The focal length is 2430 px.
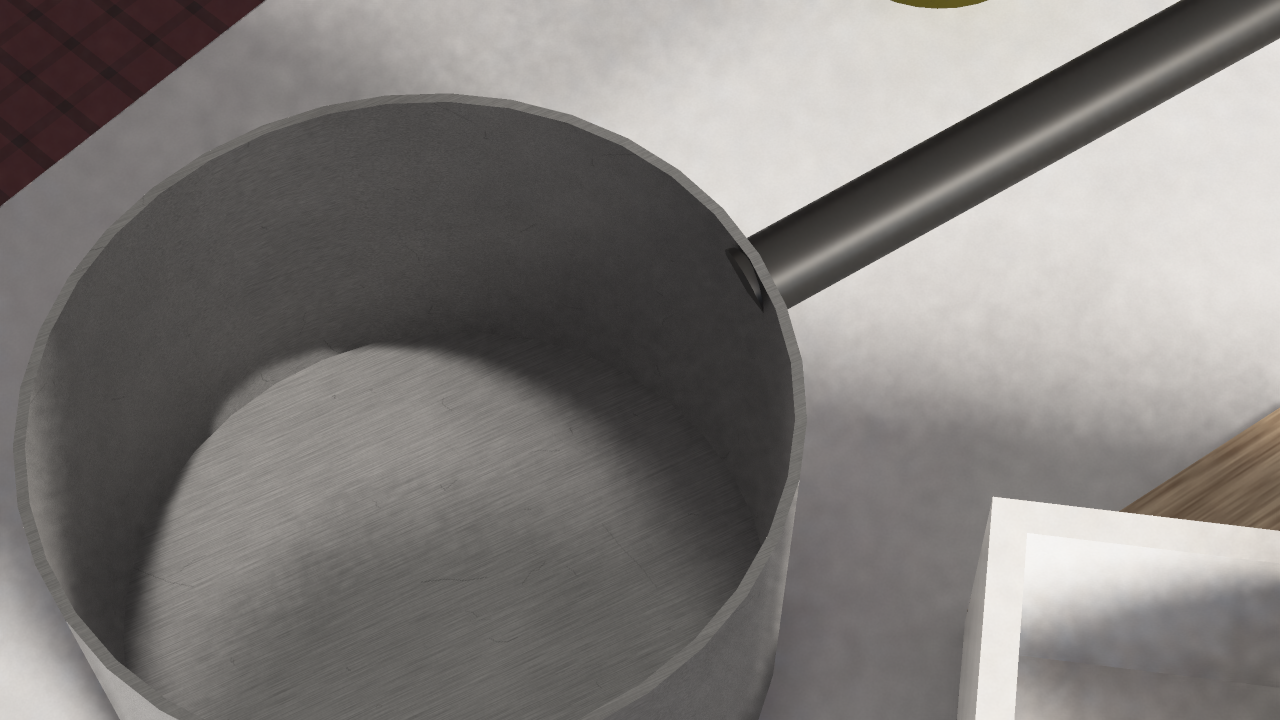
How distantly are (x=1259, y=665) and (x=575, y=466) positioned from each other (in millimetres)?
207

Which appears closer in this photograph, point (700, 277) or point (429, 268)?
point (700, 277)

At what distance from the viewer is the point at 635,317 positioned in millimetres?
719

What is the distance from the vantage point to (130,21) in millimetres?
1697

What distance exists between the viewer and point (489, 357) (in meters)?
0.752

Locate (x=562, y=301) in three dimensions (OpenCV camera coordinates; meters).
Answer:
(-0.023, -0.018, 0.732)

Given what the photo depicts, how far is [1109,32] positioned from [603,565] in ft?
0.872

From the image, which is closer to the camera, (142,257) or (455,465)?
(142,257)

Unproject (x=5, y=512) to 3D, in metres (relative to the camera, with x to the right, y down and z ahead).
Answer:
(-0.191, 0.046, 0.729)

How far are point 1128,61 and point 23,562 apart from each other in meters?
0.351

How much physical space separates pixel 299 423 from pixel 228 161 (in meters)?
0.109

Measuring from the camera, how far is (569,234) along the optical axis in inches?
27.67

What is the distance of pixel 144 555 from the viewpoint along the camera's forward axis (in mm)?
716

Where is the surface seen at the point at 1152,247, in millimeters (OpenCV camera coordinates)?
(164, -36, 775)

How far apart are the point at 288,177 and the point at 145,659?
14.6cm

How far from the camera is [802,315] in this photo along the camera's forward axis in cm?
76.3

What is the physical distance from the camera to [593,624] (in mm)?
702

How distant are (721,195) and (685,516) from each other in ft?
0.399

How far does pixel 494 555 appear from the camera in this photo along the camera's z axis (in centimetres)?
71.5

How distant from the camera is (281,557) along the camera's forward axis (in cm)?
71.5
